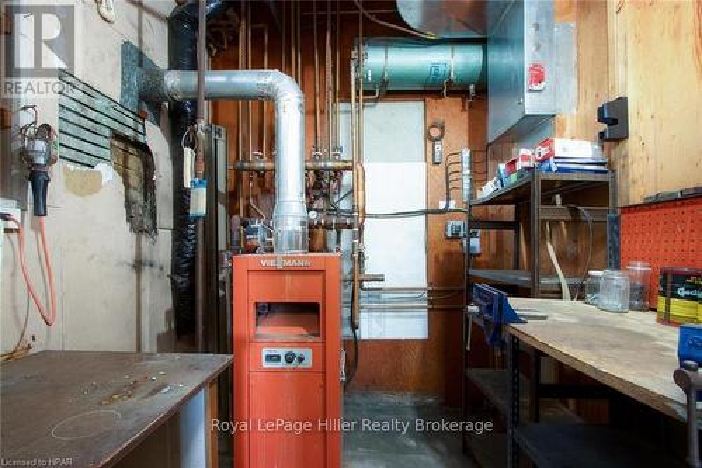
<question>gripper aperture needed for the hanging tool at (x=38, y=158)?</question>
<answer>About 0.11 m.</answer>
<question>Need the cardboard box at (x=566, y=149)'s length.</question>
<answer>About 0.27 m.</answer>
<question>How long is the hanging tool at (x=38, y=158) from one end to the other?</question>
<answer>About 0.36 m.</answer>
